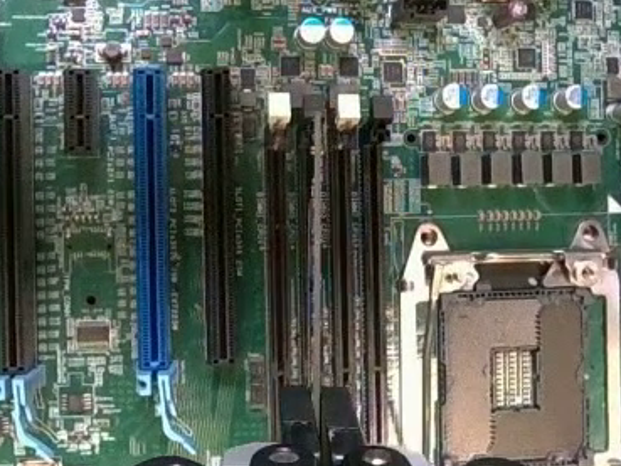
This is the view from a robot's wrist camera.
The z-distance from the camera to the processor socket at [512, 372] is twenty-two centimetres.
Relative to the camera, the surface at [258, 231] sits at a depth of twenty-one centimetres.
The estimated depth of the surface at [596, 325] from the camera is twenty-three centimetres.
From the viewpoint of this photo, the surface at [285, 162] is twenty-one centimetres away.
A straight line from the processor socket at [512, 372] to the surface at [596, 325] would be three centimetres long.
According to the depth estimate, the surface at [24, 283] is nineteen centimetres from the camera.
